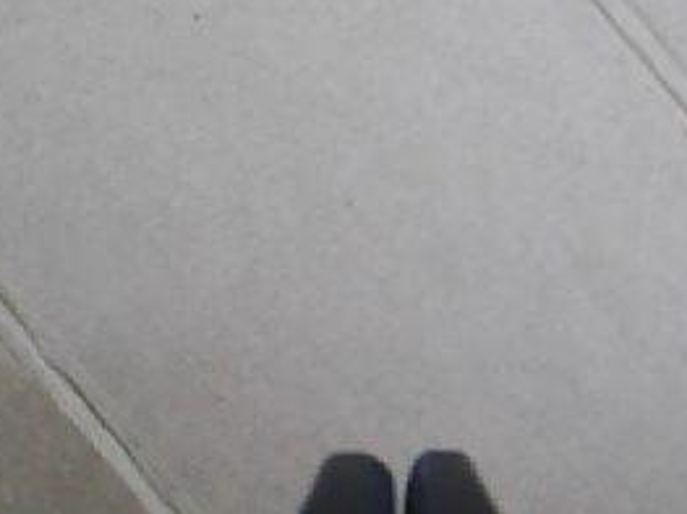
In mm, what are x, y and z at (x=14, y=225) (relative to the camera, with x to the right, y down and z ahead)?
(-49, -5, 196)

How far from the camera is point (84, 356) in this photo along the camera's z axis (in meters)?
0.20

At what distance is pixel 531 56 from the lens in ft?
0.64

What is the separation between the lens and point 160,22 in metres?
0.20

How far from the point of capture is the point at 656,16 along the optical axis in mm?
196

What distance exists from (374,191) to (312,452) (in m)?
0.04

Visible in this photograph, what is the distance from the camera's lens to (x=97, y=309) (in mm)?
196

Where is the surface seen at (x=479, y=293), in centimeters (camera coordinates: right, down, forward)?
(2.1, 0.6, 19.7)

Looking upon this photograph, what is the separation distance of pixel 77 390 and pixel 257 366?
0.03 metres

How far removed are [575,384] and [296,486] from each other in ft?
0.15

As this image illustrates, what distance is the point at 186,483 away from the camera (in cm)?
19.7

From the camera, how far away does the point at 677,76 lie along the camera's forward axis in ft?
0.65

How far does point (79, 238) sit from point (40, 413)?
0.088 feet

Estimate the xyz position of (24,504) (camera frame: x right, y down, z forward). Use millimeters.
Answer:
(-48, 37, 197)

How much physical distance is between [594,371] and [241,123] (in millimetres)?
66

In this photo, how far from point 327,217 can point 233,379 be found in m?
0.03

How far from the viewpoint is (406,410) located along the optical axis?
19.7 centimetres

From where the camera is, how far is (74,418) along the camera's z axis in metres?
0.20
